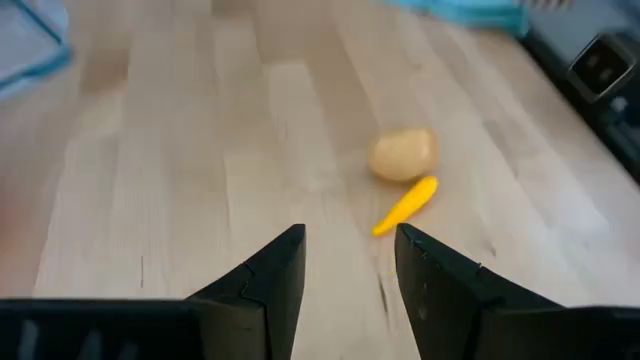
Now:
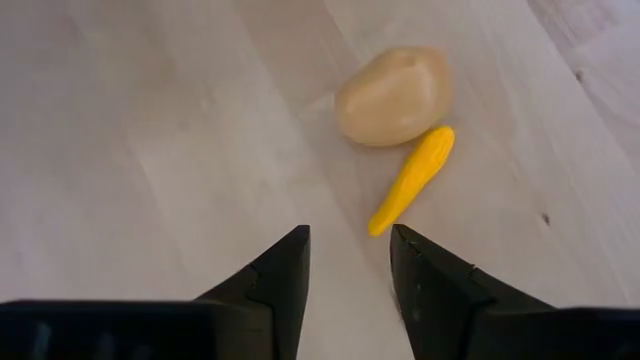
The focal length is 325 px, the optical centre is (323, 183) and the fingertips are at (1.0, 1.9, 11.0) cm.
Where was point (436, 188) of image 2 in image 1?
[422, 215]
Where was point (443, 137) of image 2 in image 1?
[430, 181]
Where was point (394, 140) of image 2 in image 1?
[400, 174]
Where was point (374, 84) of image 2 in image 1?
[395, 136]
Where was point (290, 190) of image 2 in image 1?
[322, 197]
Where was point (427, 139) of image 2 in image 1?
[420, 181]
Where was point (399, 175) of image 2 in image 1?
[400, 200]
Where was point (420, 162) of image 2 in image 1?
[415, 193]
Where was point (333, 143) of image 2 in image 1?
[356, 176]
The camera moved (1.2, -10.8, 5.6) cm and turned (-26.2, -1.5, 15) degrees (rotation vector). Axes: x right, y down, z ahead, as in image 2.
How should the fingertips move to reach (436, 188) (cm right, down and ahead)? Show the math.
Same point in image 1: (422, 215)
Lens distortion: small
Corrected for the turn = (422, 215) rotated by (26.2, 1.5, -15) degrees = (425, 31)
Disparity in y = 31 − 188 = -157 px
Pixels from centre = 31 − 183 = -152 px
Depth = (focal length × move down − pixels from centre × move ahead) ÷ disparity = (325 × (-10.8) − (-152) × 5.6) ÷ (-157) = (-3510 − (-851.2)) ÷ (-157) = -2658.8 ÷ (-157) = 16.9 cm
Right of the camera = (x − centre x) × depth ÷ focal length = (436 − 323) × 16.9 ÷ 325 = 5.9 cm
Down from the camera = (y − centre y) × depth ÷ focal length = (188 − 183) × 16.9 ÷ 325 = 0.3 cm
Offset = (right, down, depth) − fingertips = (5.9, 0.3, 16.9) − (1.0, 1.9, 11.0) = (4.9, -1.6, 5.9) cm
Would closing now pinch that exact spot? no
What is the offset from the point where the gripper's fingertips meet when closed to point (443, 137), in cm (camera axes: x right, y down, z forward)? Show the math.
Same point in image 1: (430, 181)
Lens distortion: small
Corrected for the turn = (430, 181) rotated by (26.2, 1.5, -15) degrees = (429, -14)
Disparity in y = -14 − 137 = -151 px
Pixels from centre = -14 − 183 = -197 px
Depth = (focal length × move down − pixels from centre × move ahead) ÷ disparity = (325 × (-10.8) − (-197) × 5.6) ÷ (-151) = (-3510 − (-1103.2)) ÷ (-151) = -2406.8 ÷ (-151) = 15.9 cm
Right of the camera = (x − centre x) × depth ÷ focal length = (443 − 323) × 15.9 ÷ 325 = 5.9 cm
Down from the camera = (y − centre y) × depth ÷ focal length = (137 − 183) × 15.9 ÷ 325 = -2.3 cm
Offset = (right, down, depth) − fingertips = (5.9, -2.3, 15.9) − (1.0, 1.9, 11.0) = (4.9, -4.2, 4.9) cm
Would closing now pinch that exact spot? no
